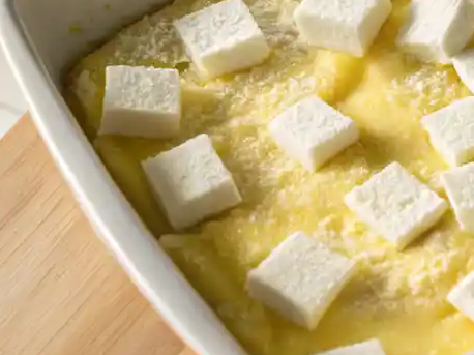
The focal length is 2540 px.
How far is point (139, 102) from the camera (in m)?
0.799
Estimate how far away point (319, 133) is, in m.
0.797
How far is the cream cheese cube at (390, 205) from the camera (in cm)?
78.2
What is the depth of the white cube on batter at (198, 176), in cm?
78.4
